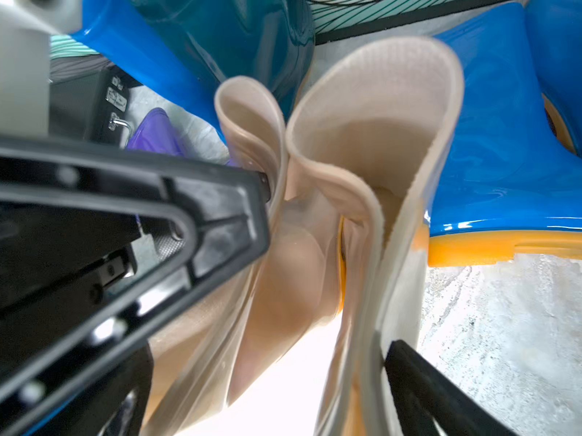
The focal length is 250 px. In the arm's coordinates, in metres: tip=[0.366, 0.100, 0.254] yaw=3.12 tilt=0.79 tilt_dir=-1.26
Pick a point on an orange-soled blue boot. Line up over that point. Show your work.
Orange-soled blue boot: at (521, 197)
Going straight down, the gripper lands at: (324, 309)
Offset right in the image ≈ 0.189 m
Offset up in the image ≈ 0.100 m
Image right, in the arm's axes = (cos(yaw), sin(yaw)) = (cos(3.12), sin(3.12)) = (-1.000, 0.022)
Image up, in the arm's axes = (-sin(yaw), cos(yaw)) = (-0.022, -1.000)
Move = offset right · image right + offset up · image up = 0.189 · (-1.000, 0.022) + 0.100 · (-0.022, -1.000) = (-0.191, -0.096) m
New position = tip + move = (0.366, 0.100) + (-0.191, -0.096) = (0.175, 0.004) m
Distance to move = √((-0.191)² + (-0.096)²) = 0.214 m
Lined up before moving (within 0.02 m)? 0.214 ≥ 0.02, so no
